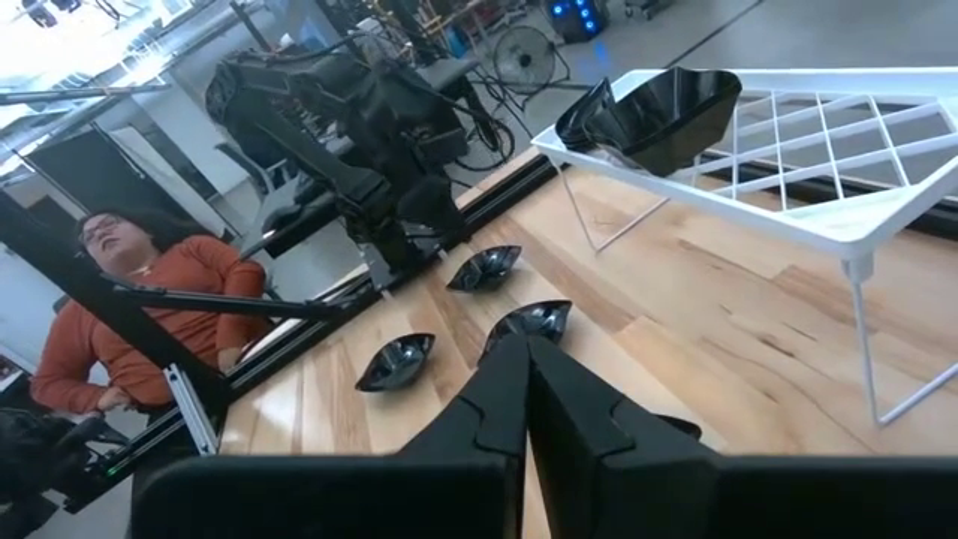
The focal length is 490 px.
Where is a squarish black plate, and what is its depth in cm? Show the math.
Position in the image: (397, 364)
Opposite edges: (374, 391), (422, 334)
Size in the image = sqrt((422 - 374)^2 + (391 - 334)^2) = 75 px
Real size ≈ 8.3 cm
Distance from the camera = focal length * real size / size in the image = 490 * 8.3 / 75 = 54.2 cm
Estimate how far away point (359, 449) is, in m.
0.479
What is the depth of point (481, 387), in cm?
7.8
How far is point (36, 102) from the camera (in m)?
3.876
